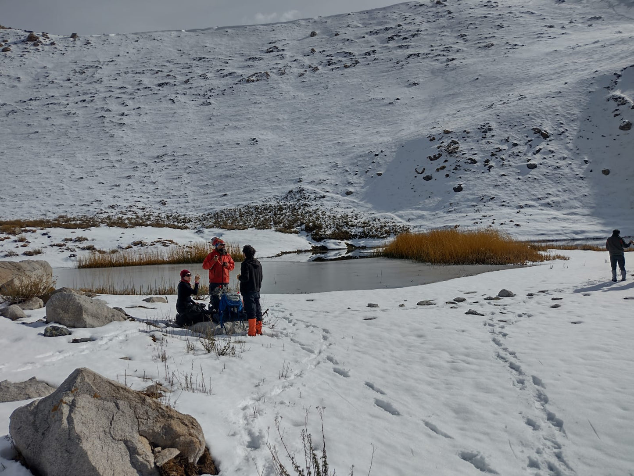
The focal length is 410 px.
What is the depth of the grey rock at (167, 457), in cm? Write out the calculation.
Edge pixels: (155, 464), (177, 449)
Physical size ≈ 20.9 cm
Size in the image = √((177 − 155)² + (464 − 449)²) = 27 px
Distance = focal length × physical size ÷ size in the image = 410 × 20.9 ÷ 27 = 317.4 cm
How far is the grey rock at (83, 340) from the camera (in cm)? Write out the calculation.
Edge pixels: (71, 341), (95, 339)
Physical size ≈ 38.0 cm
Size in the image = √((95 − 71)² + (341 − 339)²) = 24 px
Distance = focal length × physical size ÷ size in the image = 410 × 38.0 ÷ 24 = 649.2 cm
